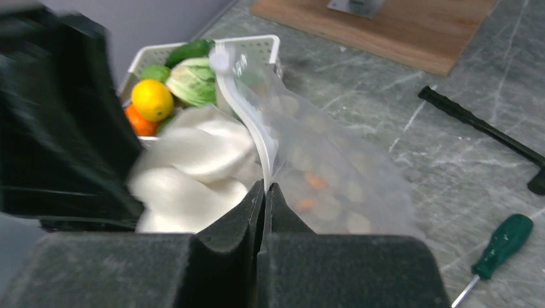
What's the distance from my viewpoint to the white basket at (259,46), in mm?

486 mm

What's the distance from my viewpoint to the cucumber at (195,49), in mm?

489 mm

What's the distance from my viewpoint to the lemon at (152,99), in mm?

442 mm

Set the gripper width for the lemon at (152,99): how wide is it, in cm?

5.9 cm

